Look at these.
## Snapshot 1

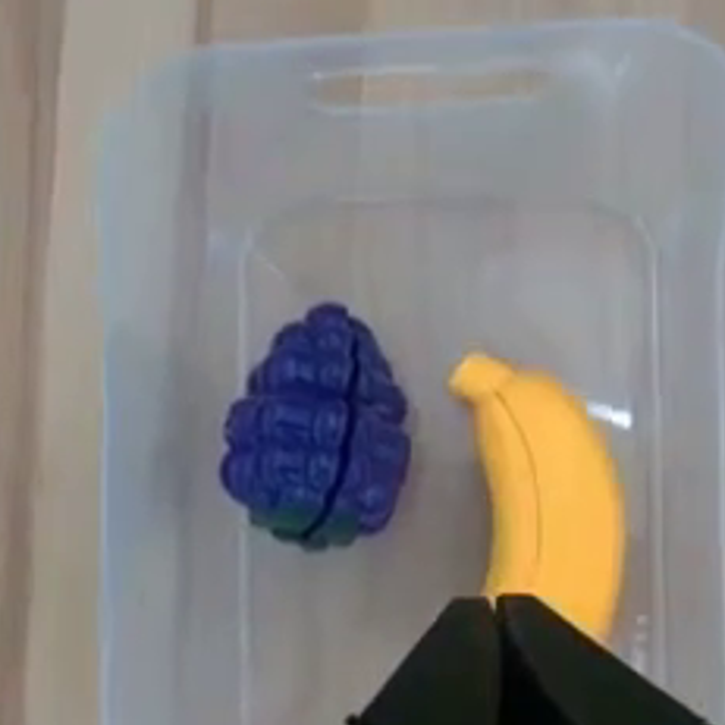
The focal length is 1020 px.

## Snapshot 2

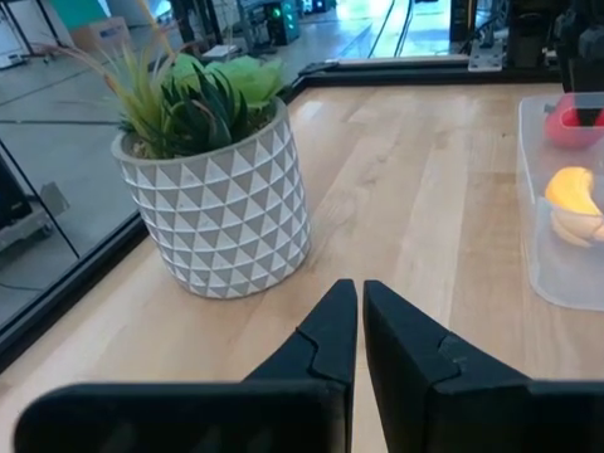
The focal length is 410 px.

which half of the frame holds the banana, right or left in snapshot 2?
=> right
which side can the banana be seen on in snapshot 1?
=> right
